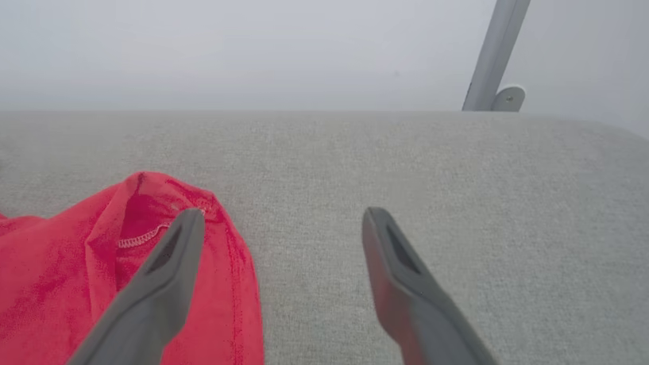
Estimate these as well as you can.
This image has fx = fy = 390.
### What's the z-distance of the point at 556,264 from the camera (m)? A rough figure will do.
Approx. 0.29m.

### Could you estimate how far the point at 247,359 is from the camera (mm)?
Approx. 222mm.

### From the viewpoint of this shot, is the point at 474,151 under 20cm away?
No.

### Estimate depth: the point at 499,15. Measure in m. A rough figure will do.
Approx. 0.54m.

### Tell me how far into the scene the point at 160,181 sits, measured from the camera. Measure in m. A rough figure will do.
Approx. 0.25m.

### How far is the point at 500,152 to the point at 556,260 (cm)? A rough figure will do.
Approx. 11cm.

